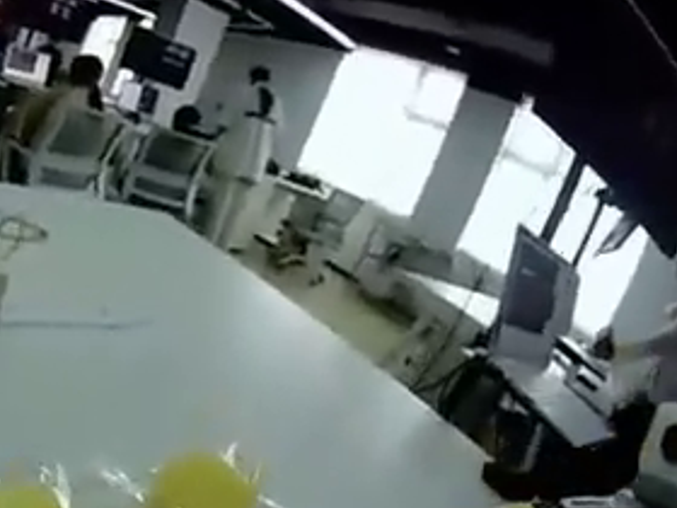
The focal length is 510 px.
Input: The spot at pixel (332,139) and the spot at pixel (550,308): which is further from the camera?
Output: the spot at pixel (332,139)
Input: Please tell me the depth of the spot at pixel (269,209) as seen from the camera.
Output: approx. 495.4 centimeters
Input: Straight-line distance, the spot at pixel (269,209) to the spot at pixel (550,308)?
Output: approx. 408.0 centimeters
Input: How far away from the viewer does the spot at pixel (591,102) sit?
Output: approx. 81.9 centimeters
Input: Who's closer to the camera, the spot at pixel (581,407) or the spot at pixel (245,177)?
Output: the spot at pixel (581,407)
